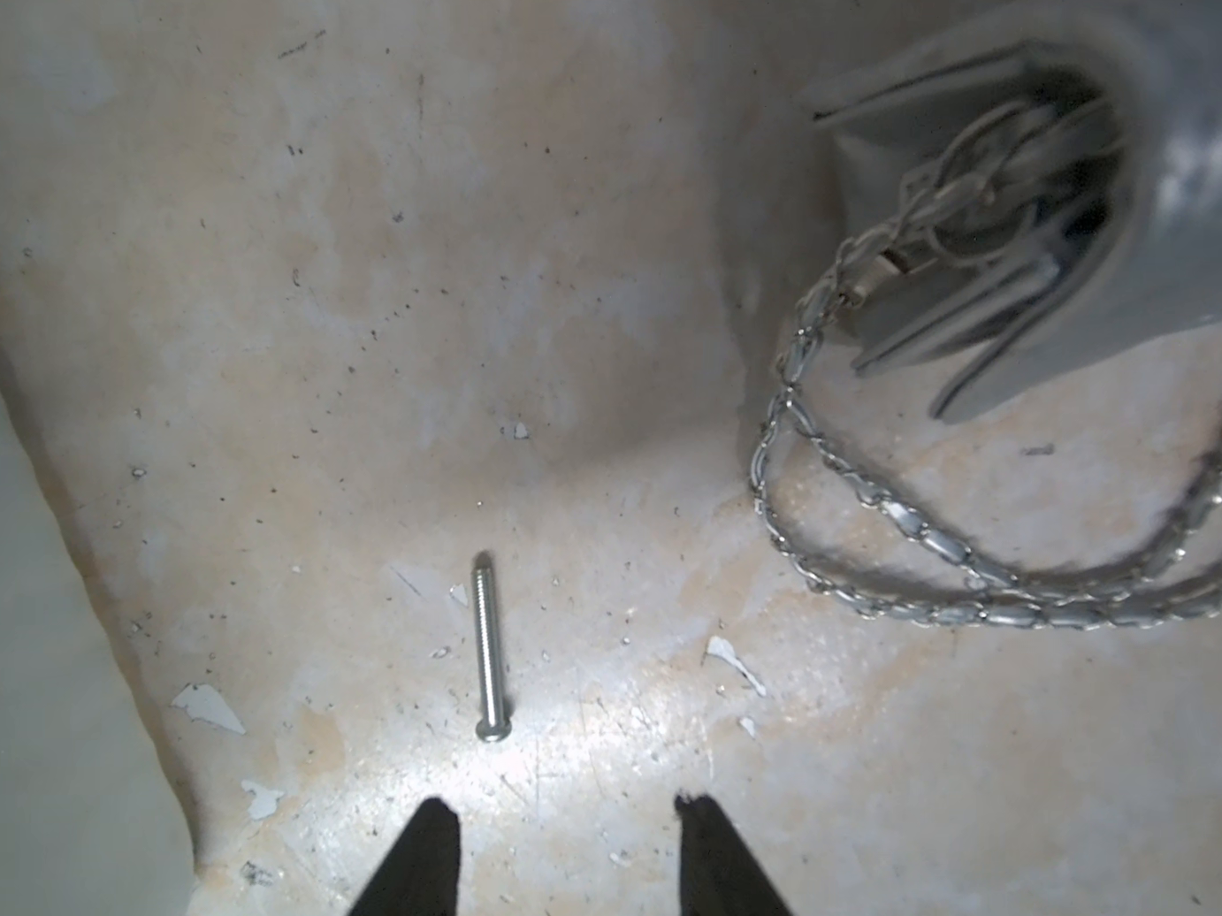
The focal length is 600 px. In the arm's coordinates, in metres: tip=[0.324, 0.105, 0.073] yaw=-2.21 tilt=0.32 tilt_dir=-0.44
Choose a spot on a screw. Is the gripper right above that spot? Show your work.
Screw: pixel (498, 723)
Spot straight below the gripper: (553, 664)
Gap right in the image: about -0.014 m
Gap up in the image: about -0.014 m
Image right, in the arm's axes = (cos(yaw), sin(yaw)) = (cos(-2.21), sin(-2.21)) = (-0.597, -0.803)
Image up, in the arm's axes = (-sin(yaw), cos(yaw)) = (0.803, -0.597)
Move = gap right * image right + gap up * image up = -0.014 * (-0.597, -0.803) + (-0.014) * (0.803, -0.597) = (-0.003, 0.020) m
New position = tip + move = (0.324, 0.105) + (-0.003, 0.020) = (0.321, 0.125) m
Length of the move = sqrt((-0.003)^2 + 0.020^2) = 0.02022 m
Lined up (within 0.02 m)? 0.02022 >= 0.02, so no
